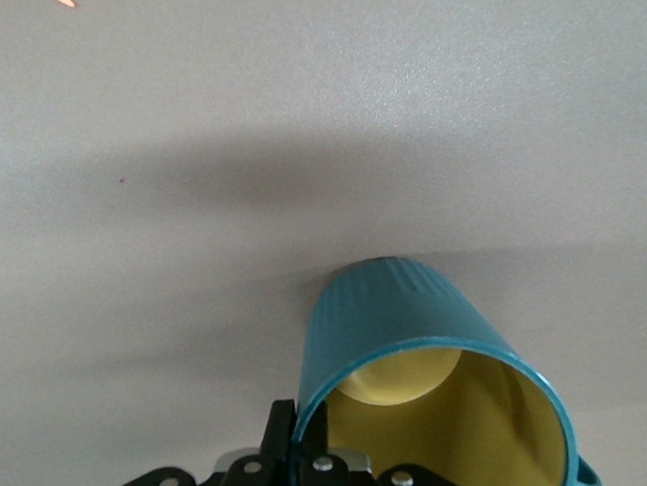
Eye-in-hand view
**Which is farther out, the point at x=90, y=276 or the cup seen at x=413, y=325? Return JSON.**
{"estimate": "point at x=90, y=276"}

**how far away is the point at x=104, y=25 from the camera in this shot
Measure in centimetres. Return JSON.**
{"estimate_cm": 20.2}

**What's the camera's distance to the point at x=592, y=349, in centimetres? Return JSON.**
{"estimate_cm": 22.5}

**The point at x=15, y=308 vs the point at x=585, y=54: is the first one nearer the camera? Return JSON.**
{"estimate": false}

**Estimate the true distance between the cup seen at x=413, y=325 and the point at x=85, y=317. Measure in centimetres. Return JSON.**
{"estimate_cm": 17.5}

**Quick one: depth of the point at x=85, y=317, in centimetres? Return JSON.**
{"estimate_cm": 23.4}

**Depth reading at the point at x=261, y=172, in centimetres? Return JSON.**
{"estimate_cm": 21.4}

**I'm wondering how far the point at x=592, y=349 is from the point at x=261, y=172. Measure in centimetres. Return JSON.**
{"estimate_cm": 17.8}

